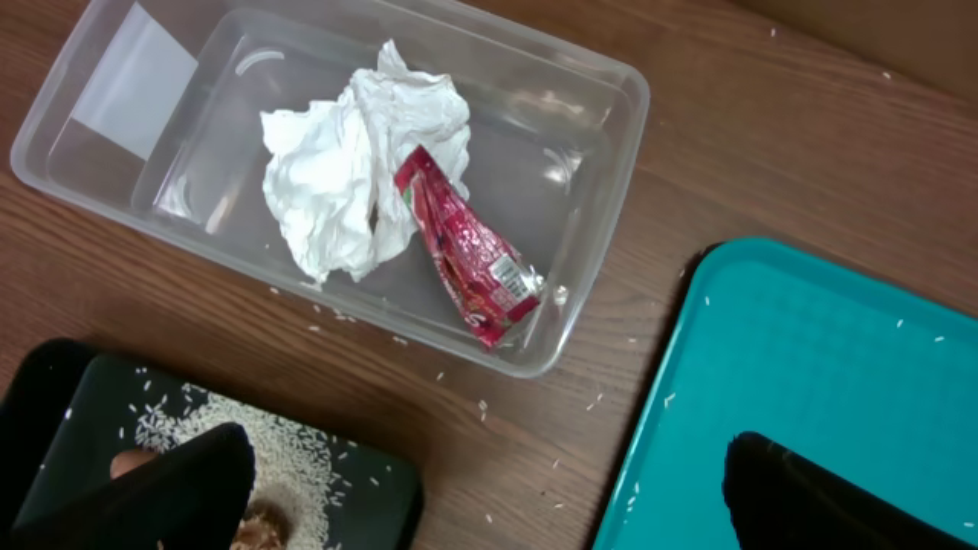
How far sideways must you move the gripper to be aligned with the red foil wrapper located at 494,289?
right 2 mm
Distance from the jaw tips to the red foil wrapper located at 494,289 along the approach axis?
~234 mm
